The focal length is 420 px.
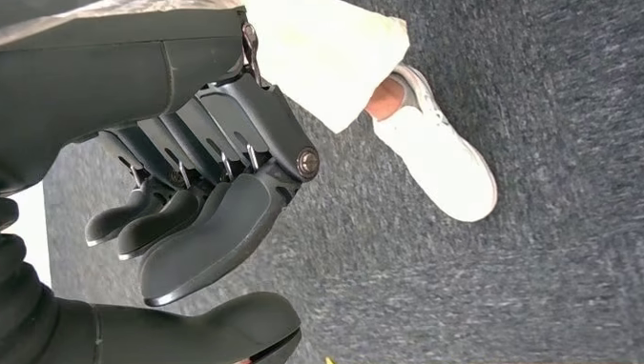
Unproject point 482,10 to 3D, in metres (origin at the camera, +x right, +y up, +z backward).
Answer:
(0.241, 0.259, -0.643)

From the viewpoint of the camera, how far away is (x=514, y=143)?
2.015 ft

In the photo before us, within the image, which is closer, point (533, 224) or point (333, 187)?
point (533, 224)

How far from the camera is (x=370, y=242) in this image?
2.377ft

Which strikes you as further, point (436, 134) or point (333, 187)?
point (333, 187)

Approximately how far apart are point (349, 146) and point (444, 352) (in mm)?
374

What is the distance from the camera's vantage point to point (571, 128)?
579 mm

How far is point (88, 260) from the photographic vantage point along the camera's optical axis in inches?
46.61

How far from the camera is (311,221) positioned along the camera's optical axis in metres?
0.79

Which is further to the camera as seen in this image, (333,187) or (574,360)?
(333,187)

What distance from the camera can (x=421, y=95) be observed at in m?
0.60

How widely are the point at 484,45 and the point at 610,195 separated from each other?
0.27 meters

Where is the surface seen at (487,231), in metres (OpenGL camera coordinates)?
(0.245, -0.074, -0.630)

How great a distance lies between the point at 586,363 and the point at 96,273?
3.849ft

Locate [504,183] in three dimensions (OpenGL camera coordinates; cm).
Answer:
(26.5, -0.2, -62.0)

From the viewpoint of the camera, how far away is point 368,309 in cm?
72.2

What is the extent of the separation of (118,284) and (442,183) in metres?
0.93

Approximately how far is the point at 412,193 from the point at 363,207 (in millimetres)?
89

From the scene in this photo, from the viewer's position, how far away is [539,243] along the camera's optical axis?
594 millimetres

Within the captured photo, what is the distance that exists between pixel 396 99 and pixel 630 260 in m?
0.36

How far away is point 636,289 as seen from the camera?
1.763ft
